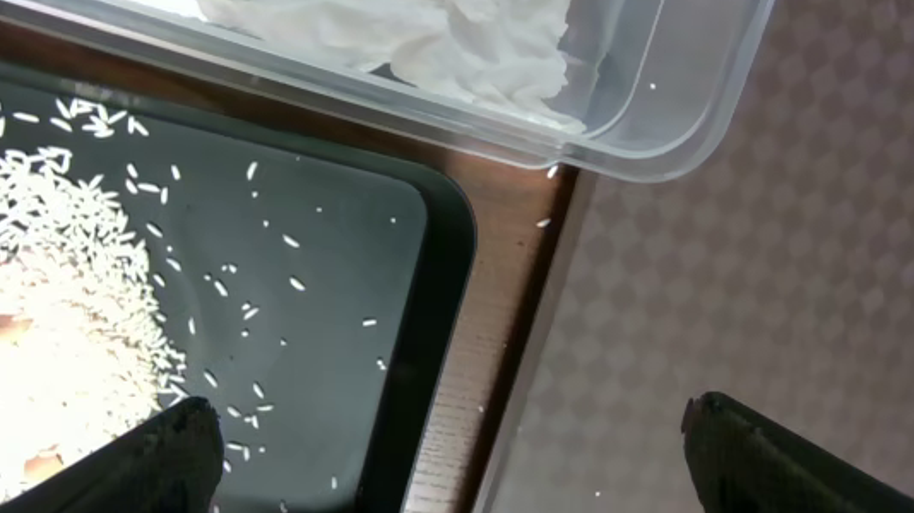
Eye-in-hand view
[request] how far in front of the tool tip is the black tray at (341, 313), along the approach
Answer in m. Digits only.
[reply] 0.114
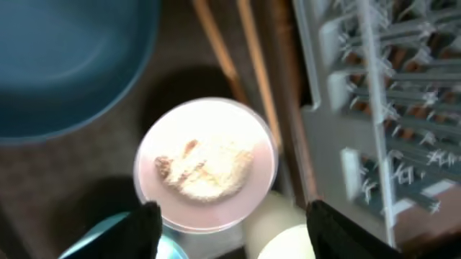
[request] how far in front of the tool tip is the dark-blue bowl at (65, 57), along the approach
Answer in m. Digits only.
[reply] 0.132
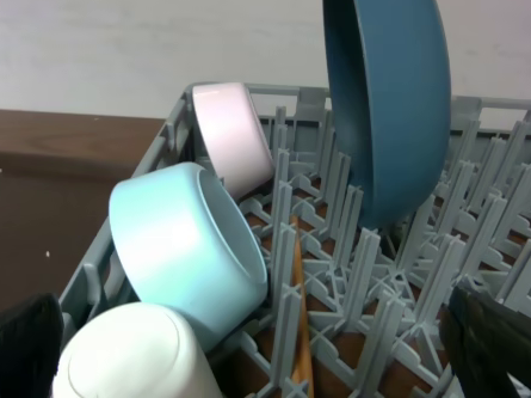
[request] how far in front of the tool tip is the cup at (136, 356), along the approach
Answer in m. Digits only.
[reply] 0.037
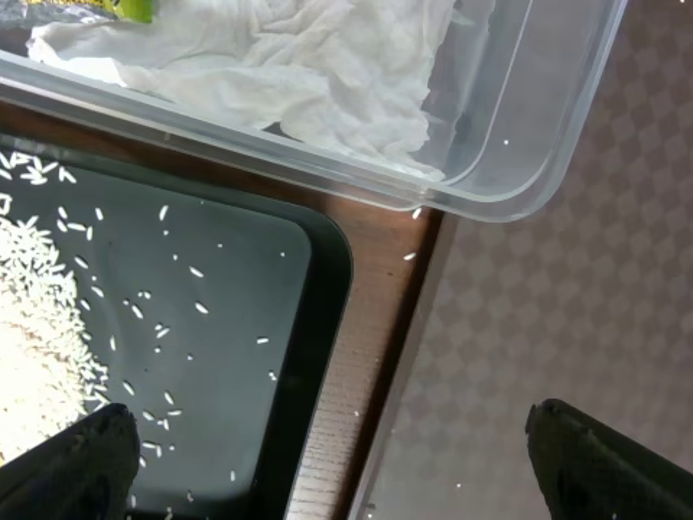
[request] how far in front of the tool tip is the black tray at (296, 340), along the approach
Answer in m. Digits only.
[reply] 0.117
